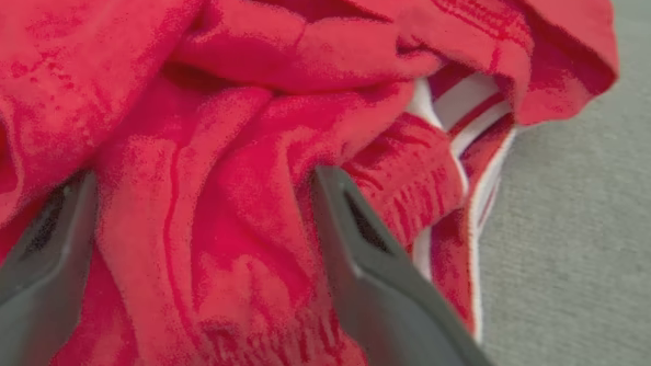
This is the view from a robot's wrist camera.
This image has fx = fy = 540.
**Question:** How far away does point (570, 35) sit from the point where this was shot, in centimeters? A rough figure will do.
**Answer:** 17 cm

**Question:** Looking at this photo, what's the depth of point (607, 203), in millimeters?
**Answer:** 212 mm

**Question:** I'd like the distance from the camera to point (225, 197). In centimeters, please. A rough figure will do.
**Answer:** 10 cm

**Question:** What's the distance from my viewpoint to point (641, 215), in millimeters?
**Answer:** 210 mm

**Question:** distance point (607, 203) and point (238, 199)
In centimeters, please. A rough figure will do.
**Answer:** 16 cm

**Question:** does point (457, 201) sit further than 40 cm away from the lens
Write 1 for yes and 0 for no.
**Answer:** 0

